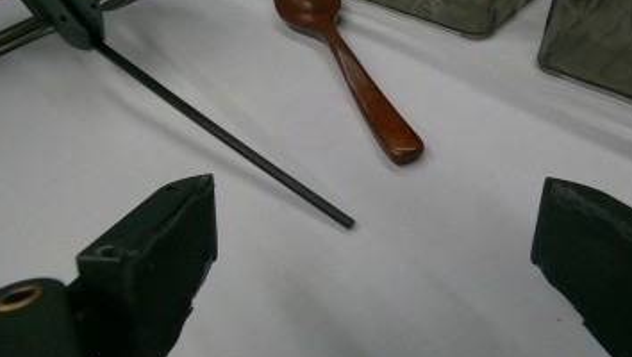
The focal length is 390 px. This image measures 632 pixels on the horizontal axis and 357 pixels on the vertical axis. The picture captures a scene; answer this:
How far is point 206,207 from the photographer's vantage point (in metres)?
0.081

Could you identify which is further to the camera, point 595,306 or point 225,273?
point 225,273

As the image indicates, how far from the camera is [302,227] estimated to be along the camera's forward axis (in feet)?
0.503

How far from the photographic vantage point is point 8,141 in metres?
0.233

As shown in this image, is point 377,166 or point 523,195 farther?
point 377,166

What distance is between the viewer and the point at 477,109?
174 mm

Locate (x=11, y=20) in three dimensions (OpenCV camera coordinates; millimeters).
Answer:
(-269, -140, 350)

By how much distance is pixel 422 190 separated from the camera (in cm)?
15.3

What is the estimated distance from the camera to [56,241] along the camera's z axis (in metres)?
0.175

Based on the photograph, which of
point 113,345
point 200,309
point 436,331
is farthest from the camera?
point 200,309

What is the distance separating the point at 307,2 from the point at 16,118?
0.637 ft

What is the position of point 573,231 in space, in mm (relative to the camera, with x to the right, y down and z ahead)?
(52, 11, 76)

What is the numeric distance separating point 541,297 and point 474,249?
0.025m

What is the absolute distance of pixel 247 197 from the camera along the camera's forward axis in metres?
0.169

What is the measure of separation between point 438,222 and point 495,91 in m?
0.079

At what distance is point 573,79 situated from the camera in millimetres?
173

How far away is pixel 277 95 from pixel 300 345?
0.130 meters

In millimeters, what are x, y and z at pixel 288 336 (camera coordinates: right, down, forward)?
(-9, 51, 128)

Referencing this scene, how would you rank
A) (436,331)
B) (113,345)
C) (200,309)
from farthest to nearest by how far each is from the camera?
(200,309), (436,331), (113,345)

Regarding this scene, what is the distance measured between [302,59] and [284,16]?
4.0cm

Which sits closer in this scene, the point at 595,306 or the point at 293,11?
the point at 595,306

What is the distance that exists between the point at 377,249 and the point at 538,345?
57 millimetres

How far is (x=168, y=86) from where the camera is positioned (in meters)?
0.237
